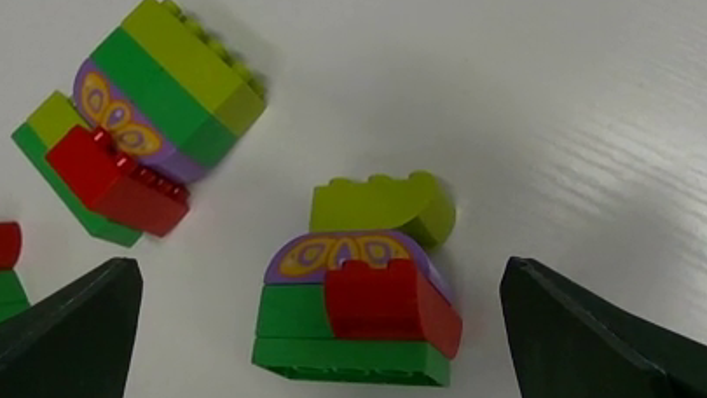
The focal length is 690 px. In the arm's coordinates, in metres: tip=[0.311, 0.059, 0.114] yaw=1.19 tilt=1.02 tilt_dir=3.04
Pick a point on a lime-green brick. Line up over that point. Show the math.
Lime-green brick: at (198, 60)
Going straight down, the gripper lands at: (417, 268)
Gap right in the image ≈ -0.097 m
Gap up in the image ≈ 0.083 m
Image right, in the arm's axes = (cos(yaw), sin(yaw)) = (cos(1.19), sin(1.19)) = (0.372, 0.928)
Image up, in the arm's axes = (-sin(yaw), cos(yaw)) = (-0.928, 0.372)
Move = gap right × image right + gap up × image up = -0.097 × (0.372, 0.928) + 0.083 × (-0.928, 0.372) = (-0.113, -0.059) m
Target = tip + move = (0.311, 0.059) + (-0.113, -0.059) = (0.198, 0.000) m
Distance to move = √((-0.113)² + (-0.059)²) = 0.127 m
Lined up before the move (within 0.02 m)? 0.127 ≥ 0.02, so no
